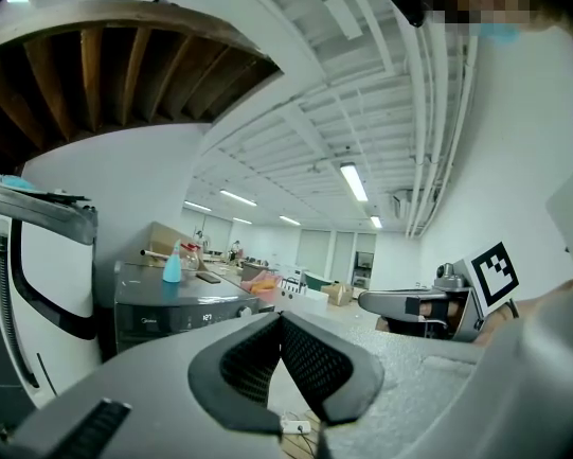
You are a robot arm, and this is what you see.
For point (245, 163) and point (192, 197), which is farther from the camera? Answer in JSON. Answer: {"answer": "point (192, 197)"}
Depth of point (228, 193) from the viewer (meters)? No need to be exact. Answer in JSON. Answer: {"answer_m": 4.2}
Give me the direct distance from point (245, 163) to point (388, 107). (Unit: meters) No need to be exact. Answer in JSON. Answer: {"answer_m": 2.7}
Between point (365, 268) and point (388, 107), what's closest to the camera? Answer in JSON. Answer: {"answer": "point (388, 107)"}
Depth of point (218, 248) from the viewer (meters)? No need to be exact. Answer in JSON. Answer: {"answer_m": 6.2}
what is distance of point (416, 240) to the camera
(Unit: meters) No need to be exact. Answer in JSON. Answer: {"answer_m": 4.5}
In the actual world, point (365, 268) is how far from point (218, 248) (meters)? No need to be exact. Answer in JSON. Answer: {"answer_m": 5.8}
